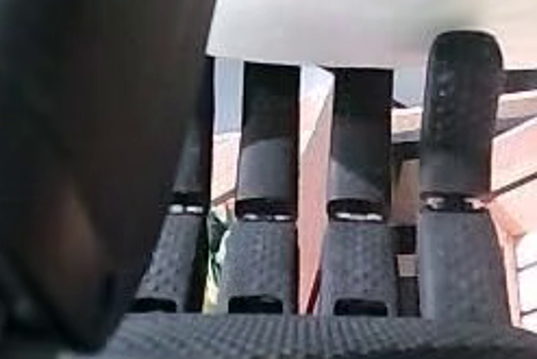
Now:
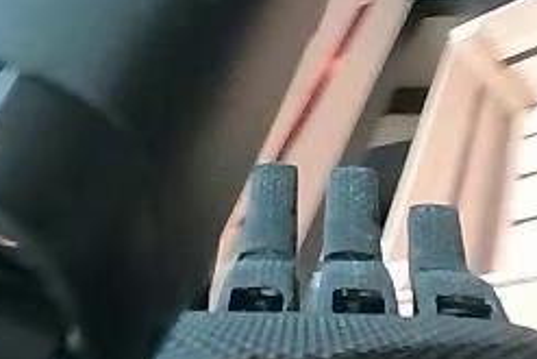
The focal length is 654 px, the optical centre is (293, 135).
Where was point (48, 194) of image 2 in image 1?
on the gripper
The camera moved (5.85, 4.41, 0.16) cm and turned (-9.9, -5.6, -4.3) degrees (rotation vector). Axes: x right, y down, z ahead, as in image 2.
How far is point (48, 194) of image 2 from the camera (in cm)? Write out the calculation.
In image 1: it moves with the camera, so can't triangulate
Depth by eye ≈ 5.0 cm
